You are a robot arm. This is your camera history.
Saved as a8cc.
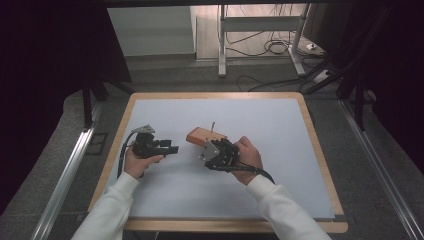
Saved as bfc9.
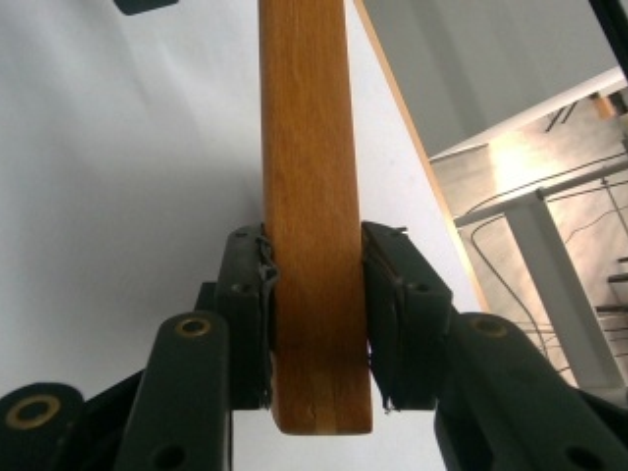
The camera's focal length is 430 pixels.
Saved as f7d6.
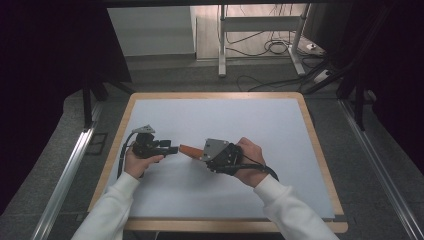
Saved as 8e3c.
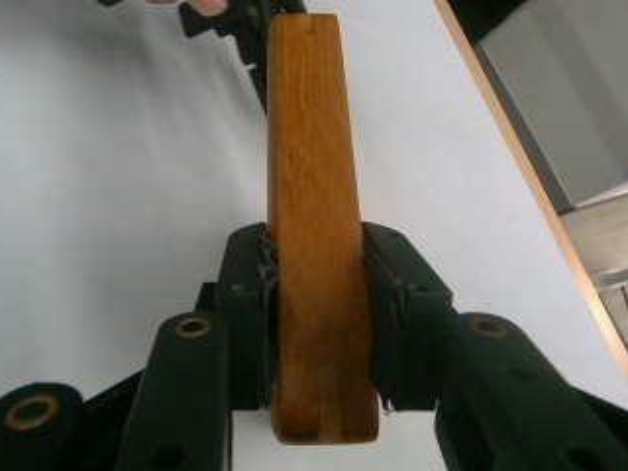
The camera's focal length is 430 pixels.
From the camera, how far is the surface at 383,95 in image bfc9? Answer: Approx. 16.3 inches
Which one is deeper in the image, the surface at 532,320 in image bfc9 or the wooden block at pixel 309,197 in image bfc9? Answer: The surface at 532,320 in image bfc9
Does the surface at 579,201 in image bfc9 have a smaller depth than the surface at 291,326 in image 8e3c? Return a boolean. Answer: False
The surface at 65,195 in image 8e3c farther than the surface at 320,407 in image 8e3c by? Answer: Approx. 5.3 inches
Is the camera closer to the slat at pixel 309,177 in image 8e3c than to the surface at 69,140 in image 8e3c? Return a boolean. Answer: True
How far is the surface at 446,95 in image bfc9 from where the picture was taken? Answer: Approx. 67.8 inches
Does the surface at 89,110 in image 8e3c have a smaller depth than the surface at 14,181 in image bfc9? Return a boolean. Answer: False
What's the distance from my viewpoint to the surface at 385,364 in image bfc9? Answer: Approx. 3.3 inches
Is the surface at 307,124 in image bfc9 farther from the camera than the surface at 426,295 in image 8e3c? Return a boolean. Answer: True
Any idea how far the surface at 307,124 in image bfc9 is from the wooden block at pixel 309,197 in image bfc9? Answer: Approx. 0.7 inches
